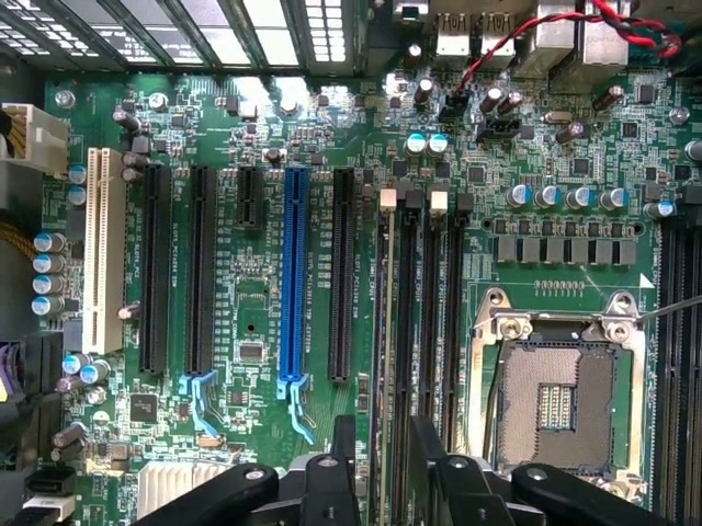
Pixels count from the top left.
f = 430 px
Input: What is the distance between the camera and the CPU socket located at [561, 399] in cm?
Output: 18.8 cm
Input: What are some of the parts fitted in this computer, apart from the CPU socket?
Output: Expansion slots, memory slots, capacitors
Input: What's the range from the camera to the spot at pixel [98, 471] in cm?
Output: 19.3 cm
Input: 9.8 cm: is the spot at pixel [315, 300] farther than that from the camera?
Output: yes
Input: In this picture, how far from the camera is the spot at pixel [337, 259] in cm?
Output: 18.6 cm
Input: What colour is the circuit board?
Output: Green
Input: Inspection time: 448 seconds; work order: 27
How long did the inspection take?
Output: The inspection took 448 seconds.
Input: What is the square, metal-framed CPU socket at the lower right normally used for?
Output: It holds a processor and connects it to the motherboard.
